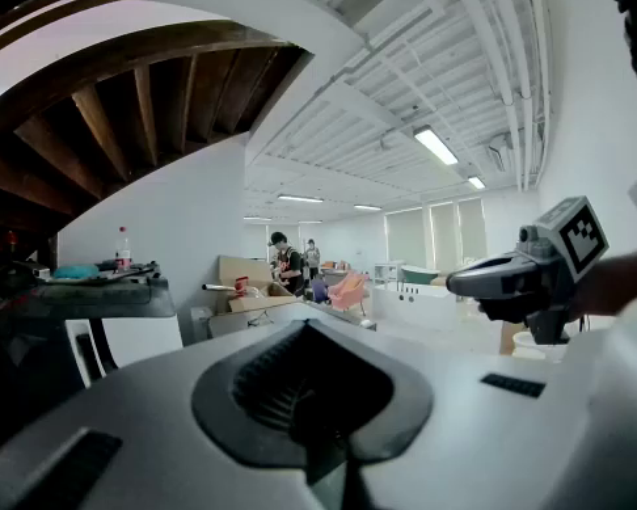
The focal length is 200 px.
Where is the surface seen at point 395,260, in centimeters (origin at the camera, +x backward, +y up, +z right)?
(-665.3, -21.5, 263.4)

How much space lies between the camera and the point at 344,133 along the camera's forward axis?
225.8 cm

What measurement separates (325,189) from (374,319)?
3146 millimetres

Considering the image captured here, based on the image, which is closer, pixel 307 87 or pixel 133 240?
pixel 307 87

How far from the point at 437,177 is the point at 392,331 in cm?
342.8

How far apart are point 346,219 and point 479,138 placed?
5.439 m

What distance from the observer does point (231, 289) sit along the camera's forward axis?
4.553ft

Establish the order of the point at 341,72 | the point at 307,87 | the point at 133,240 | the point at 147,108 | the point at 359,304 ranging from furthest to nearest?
the point at 359,304 > the point at 133,240 > the point at 307,87 > the point at 341,72 > the point at 147,108

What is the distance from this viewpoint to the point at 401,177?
403.1cm

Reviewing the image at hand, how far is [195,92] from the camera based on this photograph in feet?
2.938

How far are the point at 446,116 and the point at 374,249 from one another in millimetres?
5392

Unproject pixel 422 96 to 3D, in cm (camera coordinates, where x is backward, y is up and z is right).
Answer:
(-121.8, 126.6, 89.5)

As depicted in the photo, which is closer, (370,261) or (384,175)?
(384,175)

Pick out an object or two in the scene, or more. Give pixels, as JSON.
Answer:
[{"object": "white appliance", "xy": [125, 342]}, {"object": "wooden staircase", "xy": [80, 88]}]

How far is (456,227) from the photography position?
5296 mm

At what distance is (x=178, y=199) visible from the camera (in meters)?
1.533

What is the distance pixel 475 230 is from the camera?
493.9 cm

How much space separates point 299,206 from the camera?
5.656 meters
